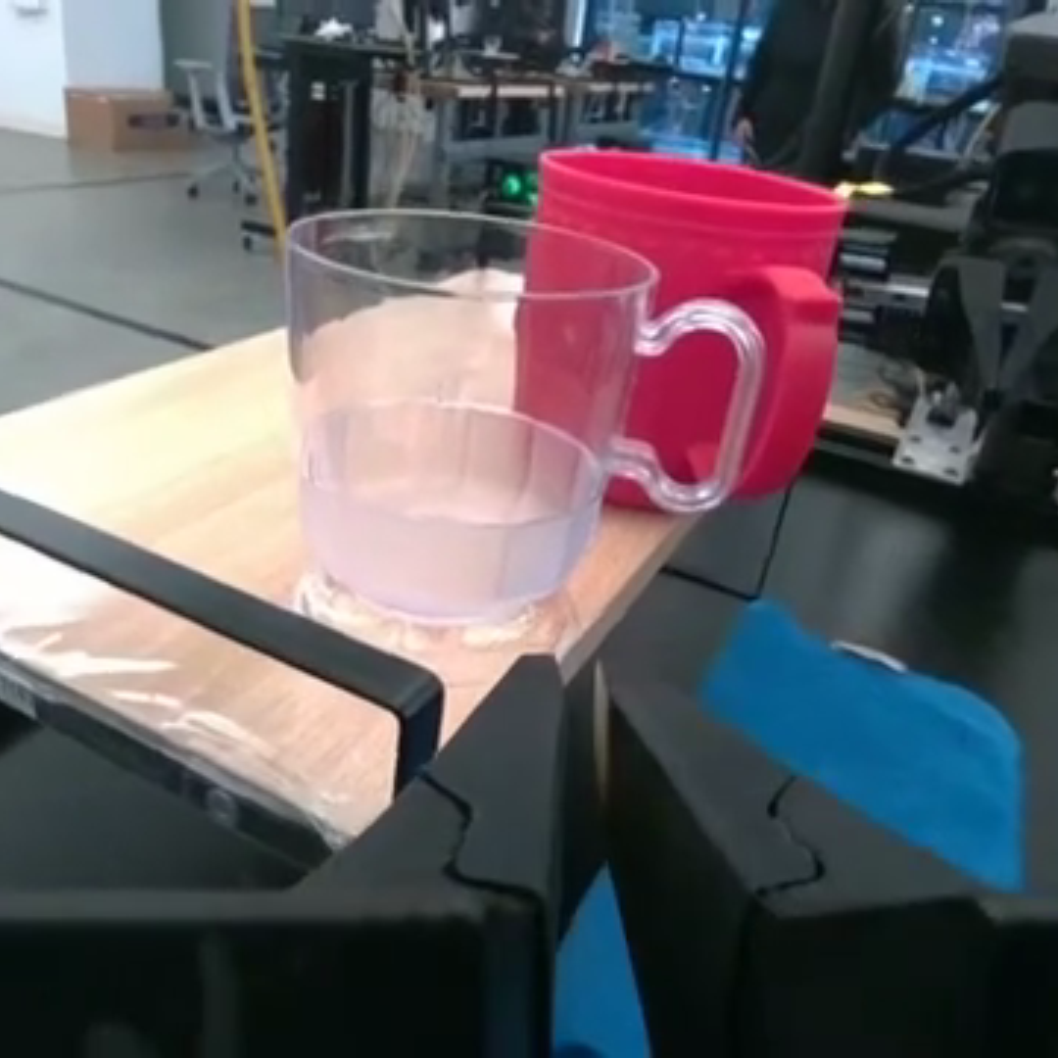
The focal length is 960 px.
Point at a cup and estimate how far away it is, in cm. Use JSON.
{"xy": [474, 333], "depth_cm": 16.3}
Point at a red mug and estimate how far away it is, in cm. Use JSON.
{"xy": [730, 224], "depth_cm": 23.1}
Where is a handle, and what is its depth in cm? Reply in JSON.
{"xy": [703, 312], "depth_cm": 18.8}
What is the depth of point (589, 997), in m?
0.286
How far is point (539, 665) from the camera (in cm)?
10.4
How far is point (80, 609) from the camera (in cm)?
20.9
